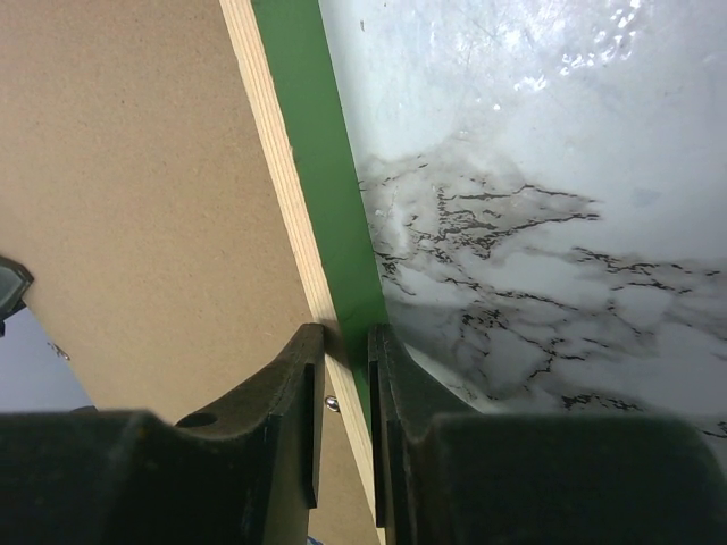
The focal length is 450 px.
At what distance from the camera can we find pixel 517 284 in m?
0.107

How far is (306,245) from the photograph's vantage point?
0.132 meters

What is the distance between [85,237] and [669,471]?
0.916 feet

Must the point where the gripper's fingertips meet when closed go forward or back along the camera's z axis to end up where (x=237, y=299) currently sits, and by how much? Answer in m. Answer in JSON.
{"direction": "forward", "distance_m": 0.042}

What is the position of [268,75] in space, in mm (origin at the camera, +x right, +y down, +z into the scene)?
(-25, -50, 112)

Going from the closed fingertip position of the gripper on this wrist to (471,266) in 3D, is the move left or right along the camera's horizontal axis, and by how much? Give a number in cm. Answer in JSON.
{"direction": "right", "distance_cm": 3.3}

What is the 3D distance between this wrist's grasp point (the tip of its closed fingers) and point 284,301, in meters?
0.037

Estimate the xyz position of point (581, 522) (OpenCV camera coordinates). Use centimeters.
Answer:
(1.4, 1.6, 2.9)

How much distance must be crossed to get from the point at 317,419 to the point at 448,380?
0.054 metres

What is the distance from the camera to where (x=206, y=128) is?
153mm

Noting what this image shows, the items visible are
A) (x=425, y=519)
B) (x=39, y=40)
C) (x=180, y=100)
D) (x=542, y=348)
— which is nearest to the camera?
(x=425, y=519)

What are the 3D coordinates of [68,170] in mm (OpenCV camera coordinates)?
(-148, -52, 220)

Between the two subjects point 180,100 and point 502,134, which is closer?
point 502,134

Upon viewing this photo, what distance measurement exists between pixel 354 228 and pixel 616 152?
0.249 ft

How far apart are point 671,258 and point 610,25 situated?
41 mm

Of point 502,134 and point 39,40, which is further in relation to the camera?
point 39,40

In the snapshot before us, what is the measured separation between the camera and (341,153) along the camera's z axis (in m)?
0.129

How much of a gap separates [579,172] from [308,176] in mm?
69

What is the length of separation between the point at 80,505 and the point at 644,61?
3.55 inches

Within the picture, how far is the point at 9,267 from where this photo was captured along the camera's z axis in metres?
0.310

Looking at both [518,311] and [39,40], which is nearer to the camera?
[518,311]

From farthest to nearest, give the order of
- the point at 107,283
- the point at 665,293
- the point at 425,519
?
the point at 107,283
the point at 665,293
the point at 425,519

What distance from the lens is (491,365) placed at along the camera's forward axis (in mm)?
125

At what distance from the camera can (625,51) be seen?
0.071 meters

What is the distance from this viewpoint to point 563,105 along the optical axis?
82 millimetres

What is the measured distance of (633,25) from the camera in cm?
6.9

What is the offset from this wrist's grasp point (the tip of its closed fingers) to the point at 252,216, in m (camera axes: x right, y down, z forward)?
(-0.035, -0.041, 0.011)
